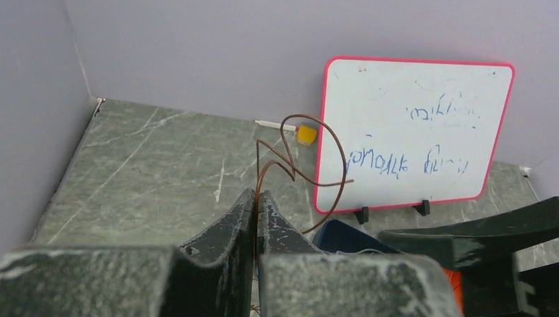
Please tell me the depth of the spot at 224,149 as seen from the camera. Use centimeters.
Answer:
Roughly 66.5 cm
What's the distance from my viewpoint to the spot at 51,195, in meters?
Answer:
Roughly 0.527 m
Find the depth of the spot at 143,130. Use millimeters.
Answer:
Roughly 641 mm
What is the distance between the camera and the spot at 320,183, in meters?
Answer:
Roughly 0.583 m
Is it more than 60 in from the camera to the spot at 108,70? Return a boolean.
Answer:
False
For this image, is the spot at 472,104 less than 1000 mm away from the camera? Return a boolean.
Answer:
True
